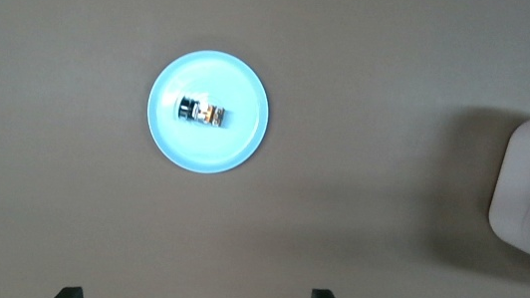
Q1. How wide is the blue plate at <212, 76>, so I know how far to open the claw?
A1. 0.187 metres

Q2. the depth at the blue plate at <212, 76>?
A2. 0.603 metres

